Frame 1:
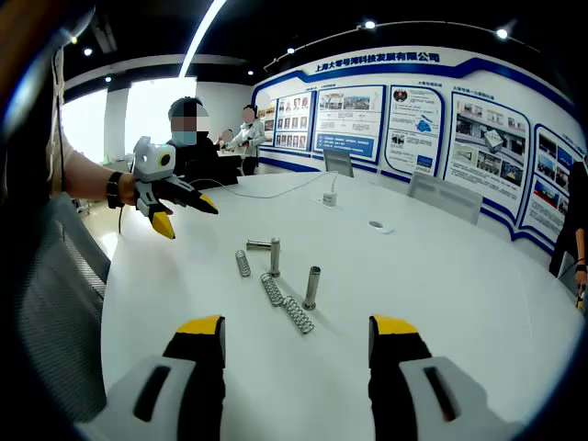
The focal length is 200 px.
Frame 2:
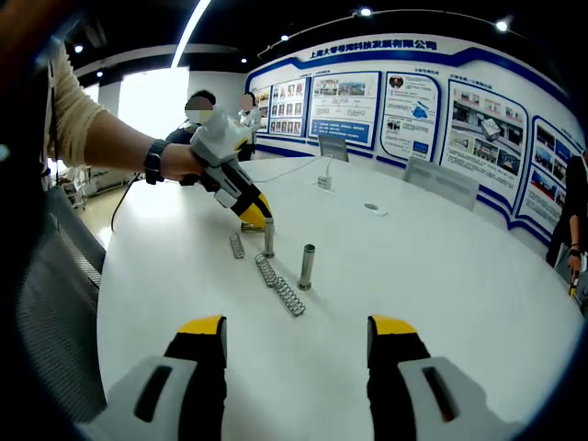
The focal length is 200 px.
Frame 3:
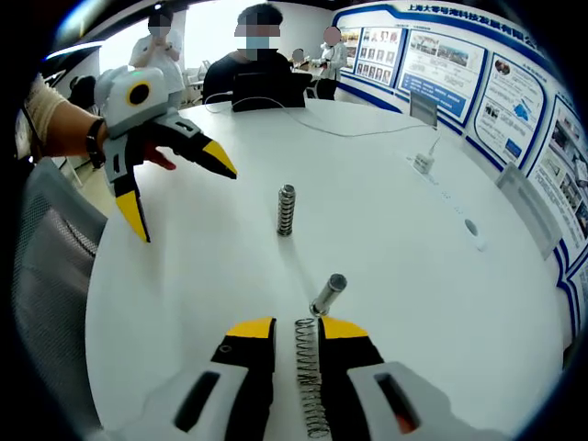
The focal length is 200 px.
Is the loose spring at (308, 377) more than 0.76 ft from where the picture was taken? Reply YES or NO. NO
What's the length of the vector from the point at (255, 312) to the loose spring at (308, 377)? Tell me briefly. It comes to 0.2 ft.
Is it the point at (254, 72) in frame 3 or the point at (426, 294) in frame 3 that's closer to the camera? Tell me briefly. I'd say the point at (426, 294) in frame 3.
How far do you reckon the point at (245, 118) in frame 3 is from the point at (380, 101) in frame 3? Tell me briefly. My estimate is 9.2 ft.
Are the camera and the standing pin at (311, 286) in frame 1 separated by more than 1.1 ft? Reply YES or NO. NO
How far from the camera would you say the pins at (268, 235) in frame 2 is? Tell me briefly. Estimated at 0.8 ft.
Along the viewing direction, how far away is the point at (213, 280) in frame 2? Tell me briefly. 0.7 ft, roughly.
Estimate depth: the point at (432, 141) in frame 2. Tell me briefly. Close to 4.9 ft.
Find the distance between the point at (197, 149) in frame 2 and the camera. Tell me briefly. The camera is 0.8 ft from the point at (197, 149) in frame 2.
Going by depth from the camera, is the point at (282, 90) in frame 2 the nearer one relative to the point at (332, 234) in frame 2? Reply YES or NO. NO
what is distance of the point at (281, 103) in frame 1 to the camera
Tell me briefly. That's 10.6 ft.
